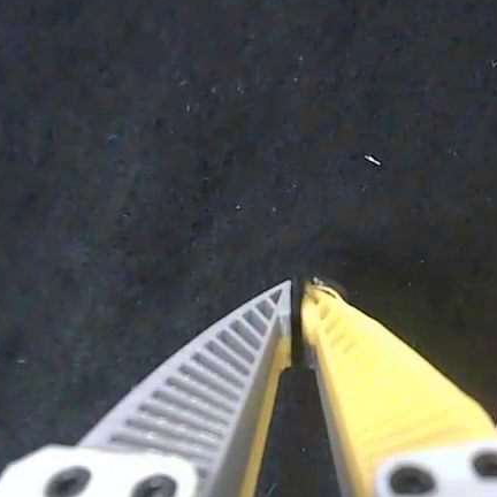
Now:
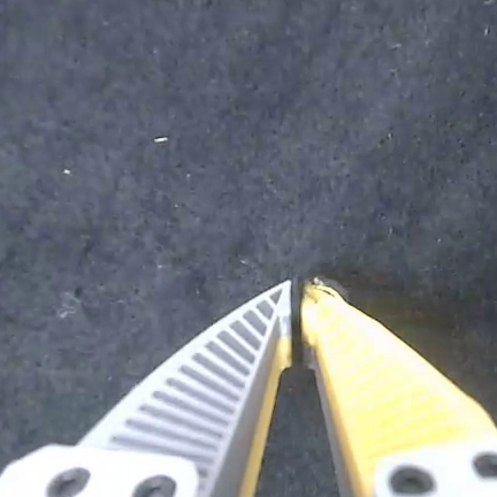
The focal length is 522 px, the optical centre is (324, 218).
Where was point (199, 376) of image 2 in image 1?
on the gripper
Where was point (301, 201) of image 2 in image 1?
[63, 293]
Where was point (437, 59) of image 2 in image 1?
[154, 139]
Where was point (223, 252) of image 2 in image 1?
[1, 357]
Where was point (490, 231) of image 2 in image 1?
[245, 280]
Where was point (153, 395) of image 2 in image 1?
on the gripper
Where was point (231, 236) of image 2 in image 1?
[5, 340]
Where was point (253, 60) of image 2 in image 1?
out of view
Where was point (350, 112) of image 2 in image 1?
[88, 202]
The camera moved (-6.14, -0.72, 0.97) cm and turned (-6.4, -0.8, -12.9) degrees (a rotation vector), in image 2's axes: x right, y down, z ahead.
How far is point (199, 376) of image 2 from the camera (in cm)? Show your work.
Match in image 1: it moves with the camera, so can't triangulate
Estimated depth ≈ 9.5 cm
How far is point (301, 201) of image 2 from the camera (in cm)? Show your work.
Match in image 1: (63, 293)
Lens distortion: small
With the camera's turn undone = (63, 293) rotated by (6.4, 0.8, 12.9) degrees = (69, 176)
Shift in x = 69 - 301 = -232 px
Pixels from centre = 69 - 324 = -255 px
Depth = (focal length × move right - pixels from centre × move ahead) / shift = (522 × (-6.14) - (-255) × 0.97) / (-232) = (-3205.08 - (-247.35)) / (-232) = -2957.73 / (-232) = 12.7 cm
